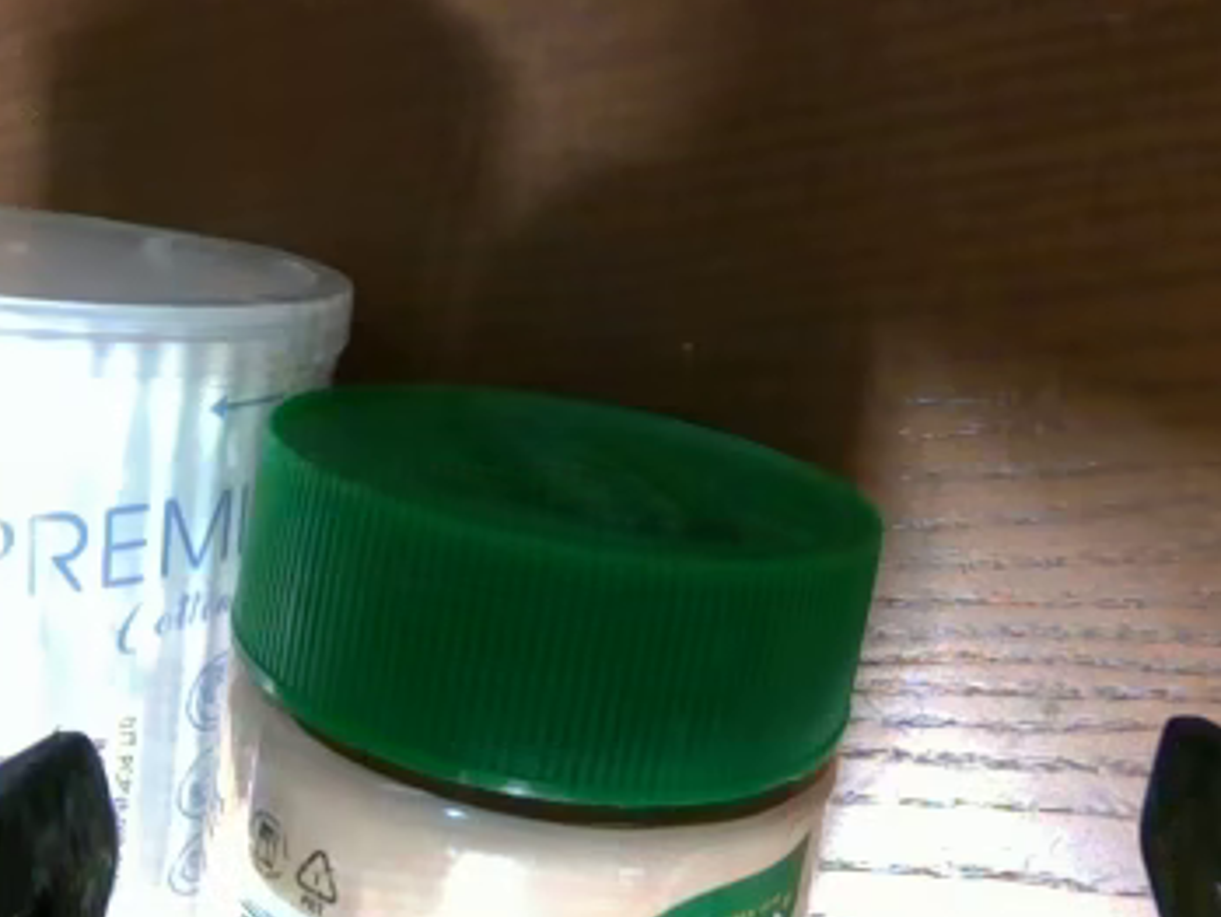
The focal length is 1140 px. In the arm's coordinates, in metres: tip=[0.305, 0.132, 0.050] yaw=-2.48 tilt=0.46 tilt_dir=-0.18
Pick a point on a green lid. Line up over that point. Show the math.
Green lid: pixel (554, 600)
Where the gripper would land: (606, 831)
Offset right in the picture ≈ -0.004 m
Offset up in the picture ≈ 0.019 m
Picture right, in the arm's axes = (cos(yaw), sin(yaw)) = (cos(-2.48), sin(-2.48)) = (-0.789, -0.614)
Picture up, in the arm's axes = (-sin(yaw), cos(yaw)) = (0.614, -0.789)
Move = offset right · picture right + offset up · picture up = -0.004 · (-0.789, -0.614) + 0.019 · (0.614, -0.789) = (0.015, -0.013) m
Target = tip + move = (0.305, 0.132) + (0.015, -0.013) = (0.320, 0.119) m
Length of the move = √(0.015² + (-0.013)²) = 0.01985 m
Lined up already (within 0.02 m)? 0.01985 < 0.02, so yes
